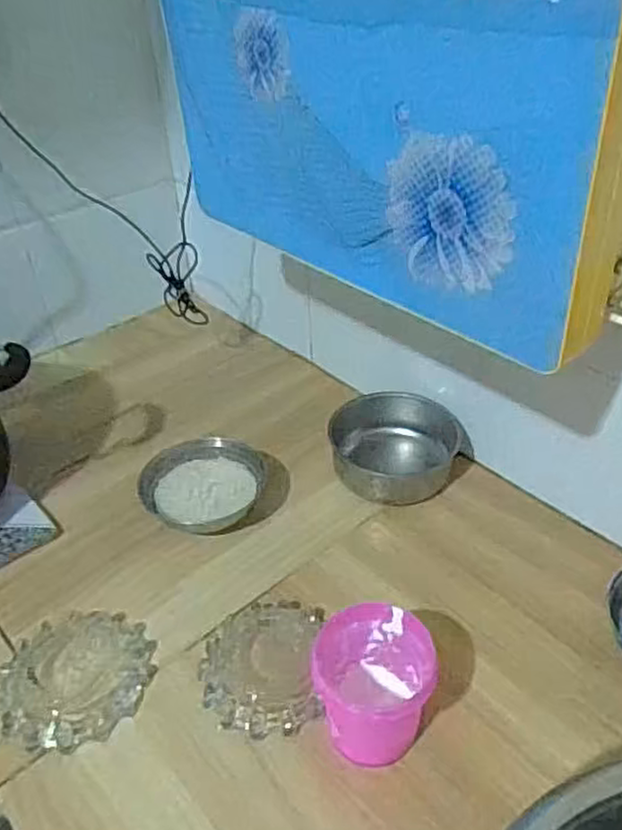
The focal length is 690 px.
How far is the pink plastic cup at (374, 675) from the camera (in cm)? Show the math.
Endpoints: (374, 601), (374, 767)
Physical size ≈ 13.5 cm
Apparent size = 767 - 601 = 166 px
Distance = focal length × physical size / apparent size = 690 × 13.5 / 166 = 56.1 cm
